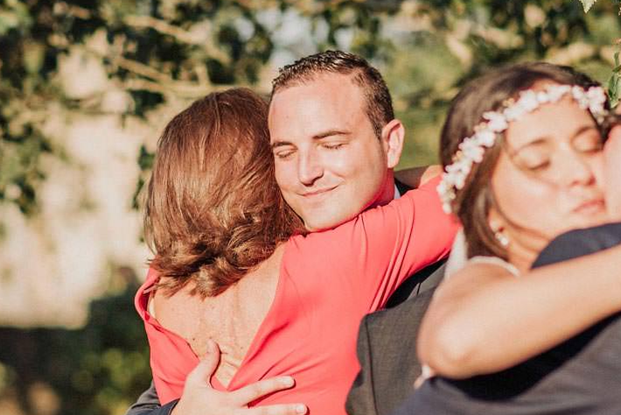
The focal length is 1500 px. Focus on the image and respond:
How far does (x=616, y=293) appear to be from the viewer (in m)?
2.08

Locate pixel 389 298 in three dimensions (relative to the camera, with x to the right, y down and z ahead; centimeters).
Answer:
(17, 19, 320)

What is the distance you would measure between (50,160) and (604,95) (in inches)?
531

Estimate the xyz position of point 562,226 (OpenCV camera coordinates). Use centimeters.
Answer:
(41, 3, 246)

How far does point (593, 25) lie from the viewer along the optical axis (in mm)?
7114

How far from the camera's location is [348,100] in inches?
131

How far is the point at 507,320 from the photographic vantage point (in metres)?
2.12

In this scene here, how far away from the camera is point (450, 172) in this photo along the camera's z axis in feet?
8.31

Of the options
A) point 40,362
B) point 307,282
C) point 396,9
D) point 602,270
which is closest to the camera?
point 602,270

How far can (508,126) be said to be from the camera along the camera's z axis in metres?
2.47

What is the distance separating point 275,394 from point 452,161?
2.71 ft

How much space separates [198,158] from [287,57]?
12.9 feet

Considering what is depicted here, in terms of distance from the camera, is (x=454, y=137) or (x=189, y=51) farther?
(x=189, y=51)

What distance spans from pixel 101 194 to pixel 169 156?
24.1 m

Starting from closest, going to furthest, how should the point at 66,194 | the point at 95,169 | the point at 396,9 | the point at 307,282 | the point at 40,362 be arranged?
the point at 307,282
the point at 396,9
the point at 95,169
the point at 66,194
the point at 40,362

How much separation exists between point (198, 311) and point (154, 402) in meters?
0.47

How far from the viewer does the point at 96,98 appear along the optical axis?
7.12 metres

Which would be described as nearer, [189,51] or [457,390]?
[457,390]

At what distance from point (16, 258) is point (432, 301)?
986 inches

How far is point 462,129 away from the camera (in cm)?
254

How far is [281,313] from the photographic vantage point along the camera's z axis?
3.12 metres

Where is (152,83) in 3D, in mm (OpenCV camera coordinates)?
(-661, -519, 6416)

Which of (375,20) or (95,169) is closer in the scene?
(375,20)
